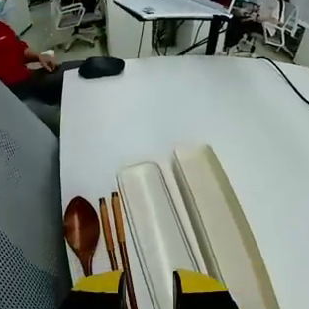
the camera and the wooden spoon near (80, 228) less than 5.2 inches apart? no
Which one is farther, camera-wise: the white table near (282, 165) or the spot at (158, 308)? The more distant is the white table near (282, 165).
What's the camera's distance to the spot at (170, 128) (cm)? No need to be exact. About 32 centimeters from the camera.
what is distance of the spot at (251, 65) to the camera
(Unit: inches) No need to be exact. Maybe 21 inches.
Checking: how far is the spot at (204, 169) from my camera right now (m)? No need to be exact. It's roughly 0.27 meters from the lens.
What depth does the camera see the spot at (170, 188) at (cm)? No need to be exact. Its depth is about 25 centimeters.
